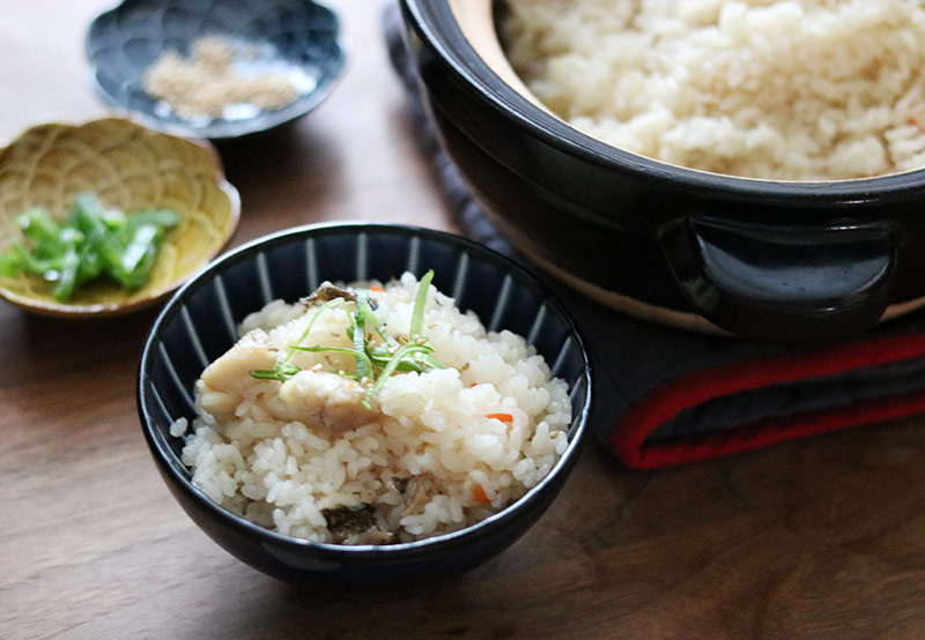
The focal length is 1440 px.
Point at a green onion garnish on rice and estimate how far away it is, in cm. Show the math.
Position in the image: (363, 348)
Edge pixels: (252, 371), (426, 336)
Apparent size = sqrt((426 - 252)**2 + (371 - 336)**2) = 177 px
Physical size ~ 4.9 cm
Distance = focal length * physical size / apparent size = 1440 * 4.9 / 177 = 39.9 cm
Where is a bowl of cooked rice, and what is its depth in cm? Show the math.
Position in the image: (362, 403)
Edge pixels: (140, 403), (587, 403)
Apparent size = 587 - 140 = 447 px
Physical size ~ 12.1 cm
Distance = focal length * physical size / apparent size = 1440 * 12.1 / 447 = 39.0 cm
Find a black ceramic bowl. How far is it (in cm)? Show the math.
Position in the image: (297, 278)
Edge pixels: (138, 386), (589, 376)
Apparent size = sqrt((589 - 138)**2 + (386 - 376)**2) = 451 px
Physical size ~ 13.2 cm
Distance = focal length * physical size / apparent size = 1440 * 13.2 / 451 = 42.1 cm
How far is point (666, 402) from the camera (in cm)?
43.9
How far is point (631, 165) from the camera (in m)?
0.388
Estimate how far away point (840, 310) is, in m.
0.378
